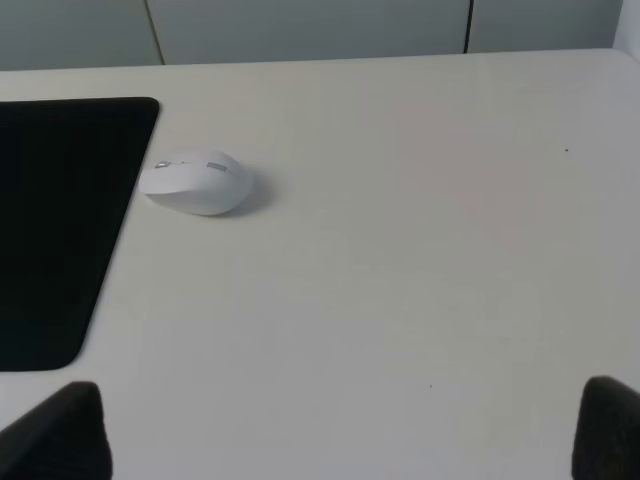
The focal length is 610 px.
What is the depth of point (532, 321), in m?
0.435
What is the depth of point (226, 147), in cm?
57.2
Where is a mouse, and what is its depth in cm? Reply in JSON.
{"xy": [196, 184], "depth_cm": 50.0}
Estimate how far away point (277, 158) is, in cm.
55.8
